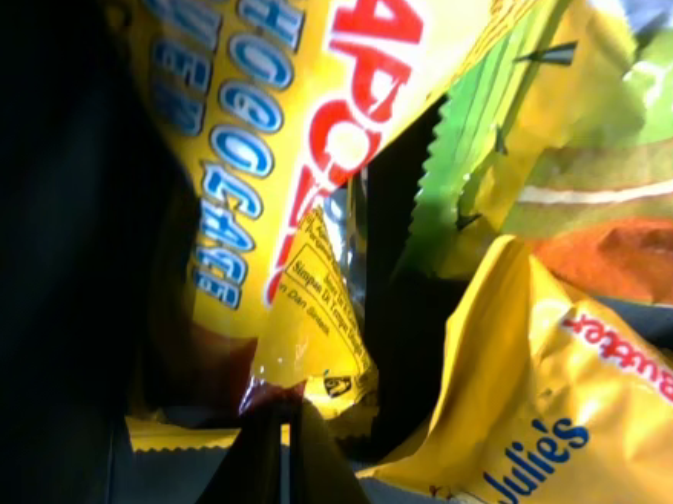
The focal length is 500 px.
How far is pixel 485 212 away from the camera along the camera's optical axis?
0.310 ft

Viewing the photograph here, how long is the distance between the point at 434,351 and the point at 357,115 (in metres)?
0.059

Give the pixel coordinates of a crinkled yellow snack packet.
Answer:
[295, 207]

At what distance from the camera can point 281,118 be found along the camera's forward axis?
0.062 metres

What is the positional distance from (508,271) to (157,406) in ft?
0.210

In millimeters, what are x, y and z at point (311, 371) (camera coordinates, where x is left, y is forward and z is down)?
(5, 90, 21)

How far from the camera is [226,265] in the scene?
7.3 cm

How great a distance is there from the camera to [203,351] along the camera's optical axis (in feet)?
0.263

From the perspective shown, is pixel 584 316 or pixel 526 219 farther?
pixel 526 219

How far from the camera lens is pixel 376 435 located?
10.7 cm

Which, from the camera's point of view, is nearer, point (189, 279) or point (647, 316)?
point (189, 279)

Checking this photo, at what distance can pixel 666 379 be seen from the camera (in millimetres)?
73

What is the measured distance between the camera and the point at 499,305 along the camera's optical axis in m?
0.079

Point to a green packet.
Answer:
[647,114]

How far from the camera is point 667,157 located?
0.095 meters

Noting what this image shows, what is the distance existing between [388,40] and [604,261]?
0.212 ft

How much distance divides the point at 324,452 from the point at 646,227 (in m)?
0.073

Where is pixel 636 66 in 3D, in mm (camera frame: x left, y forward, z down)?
(-51, 91, -32)

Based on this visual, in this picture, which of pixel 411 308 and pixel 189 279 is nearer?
pixel 189 279
